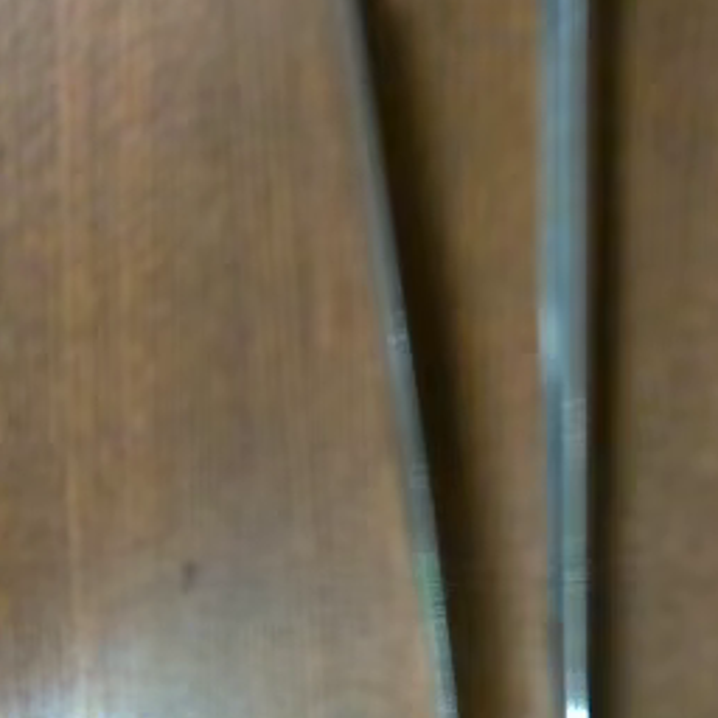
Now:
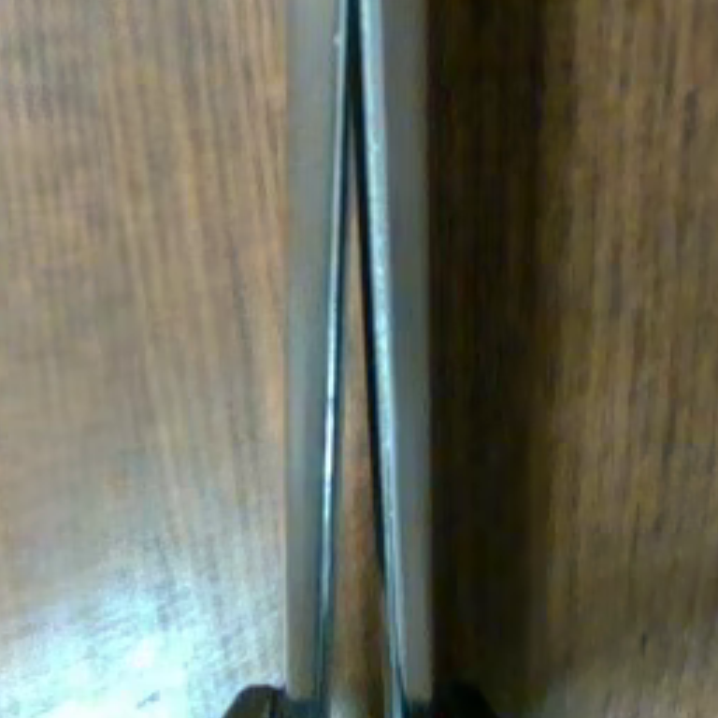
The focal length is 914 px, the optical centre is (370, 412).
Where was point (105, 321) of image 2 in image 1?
[227, 275]
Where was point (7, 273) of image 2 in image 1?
[172, 248]
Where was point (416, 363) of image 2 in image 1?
[405, 294]
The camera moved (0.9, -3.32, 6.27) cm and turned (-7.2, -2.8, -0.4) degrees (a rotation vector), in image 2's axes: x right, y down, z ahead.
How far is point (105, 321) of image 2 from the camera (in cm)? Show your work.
Same point in image 1: (227, 275)
Lens distortion: small
Without the rotation = (227, 275) rotated by (7.2, 2.8, 0.4) degrees = (271, 155)
Shift in x = 271 − 105 = 166 px
Pixels from centre = 271 − 370 = -99 px
Depth = (focal length × move right − pixels from centre × move ahead) ÷ shift = (914 × 0.9 − (-99) × 6.27) ÷ 166 = (822.6 − (-620.73)) ÷ 166 = 1443.33 ÷ 166 = 8.7 cm
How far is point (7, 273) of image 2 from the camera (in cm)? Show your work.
Same point in image 1: (172, 248)
Lens distortion: small
Without the rotation = (172, 248) rotated by (7.2, 2.8, 0.4) degrees = (215, 127)
Shift in x = 215 − 7 = 208 px
Pixels from centre = 215 − 370 = -155 px
Depth = (focal length × move right − pixels from centre × move ahead) ÷ shift = (914 × 0.9 − (-155) × 6.27) ÷ 208 = (822.6 − (-971.85)) ÷ 208 = 1794.45 ÷ 208 = 8.6 cm
